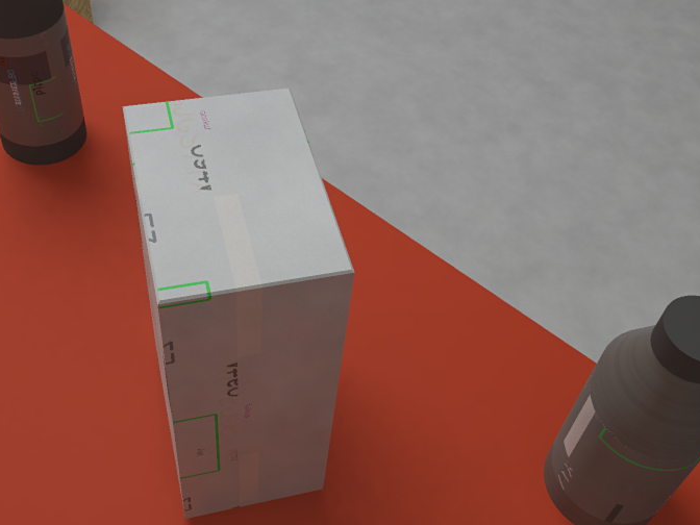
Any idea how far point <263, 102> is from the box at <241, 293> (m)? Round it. 0.09m
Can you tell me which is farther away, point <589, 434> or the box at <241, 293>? Point <589, 434>
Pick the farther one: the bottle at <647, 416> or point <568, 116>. Point <568, 116>
